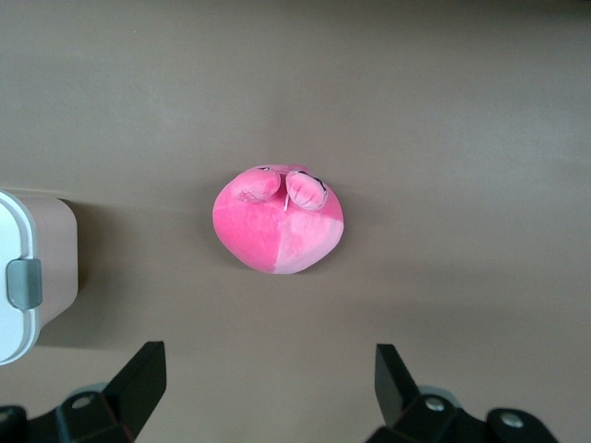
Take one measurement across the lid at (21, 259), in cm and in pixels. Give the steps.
Actual size ≈ 21.0 cm
Edges: (21, 202), (21, 356)
Size in the image = 356 − 202 = 154 px
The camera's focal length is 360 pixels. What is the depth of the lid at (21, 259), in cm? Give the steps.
Depth = focal length × actual size ÷ size in the image = 360 × 21.0 ÷ 154 = 49.1 cm
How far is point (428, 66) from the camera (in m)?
0.558
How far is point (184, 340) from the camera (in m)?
0.625
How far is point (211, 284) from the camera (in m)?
0.610
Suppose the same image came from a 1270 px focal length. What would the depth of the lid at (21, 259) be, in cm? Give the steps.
Depth = focal length × actual size ÷ size in the image = 1270 × 21.0 ÷ 154 = 173.2 cm
